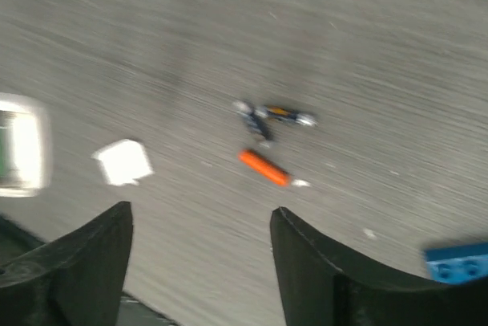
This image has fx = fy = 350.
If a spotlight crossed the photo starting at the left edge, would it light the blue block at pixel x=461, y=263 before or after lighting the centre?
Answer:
after
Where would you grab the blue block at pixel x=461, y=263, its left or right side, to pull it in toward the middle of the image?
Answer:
left
